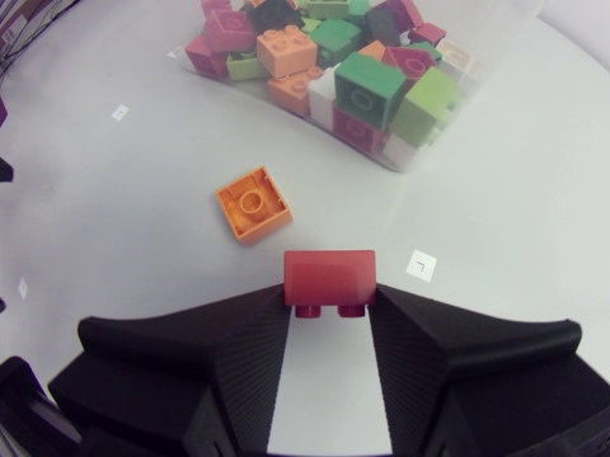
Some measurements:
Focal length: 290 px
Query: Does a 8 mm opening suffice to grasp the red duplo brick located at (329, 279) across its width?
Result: no
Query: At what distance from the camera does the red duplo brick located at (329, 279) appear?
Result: 94 mm
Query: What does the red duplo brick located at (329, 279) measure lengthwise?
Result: 30 mm
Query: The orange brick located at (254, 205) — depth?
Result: 158 mm
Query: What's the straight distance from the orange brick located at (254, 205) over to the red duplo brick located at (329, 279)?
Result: 82 mm
